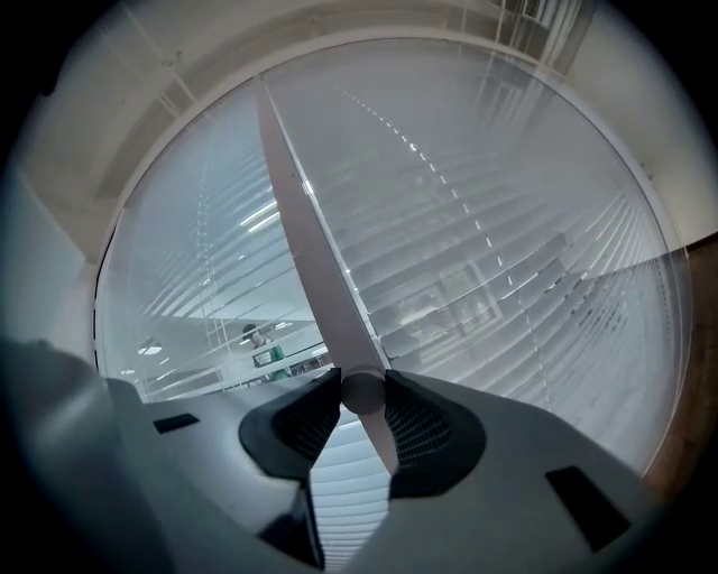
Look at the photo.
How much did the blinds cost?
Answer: I can't tell the price of the blinds from a photo.
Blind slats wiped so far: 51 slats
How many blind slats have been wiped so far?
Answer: So far, 51 slats have been wiped.
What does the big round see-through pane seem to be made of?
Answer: It seems to be made of clear glass or plastic.
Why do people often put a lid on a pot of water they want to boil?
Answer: A lid keeps the heat in, so the water boils sooner.
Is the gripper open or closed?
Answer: Partly open
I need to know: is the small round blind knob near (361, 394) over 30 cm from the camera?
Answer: no
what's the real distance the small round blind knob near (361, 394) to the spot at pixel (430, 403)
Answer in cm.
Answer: approximately 5.4 cm
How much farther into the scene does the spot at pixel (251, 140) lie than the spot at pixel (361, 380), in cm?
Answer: approximately 12.1 cm
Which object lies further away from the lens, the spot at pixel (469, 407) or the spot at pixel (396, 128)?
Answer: the spot at pixel (396, 128)
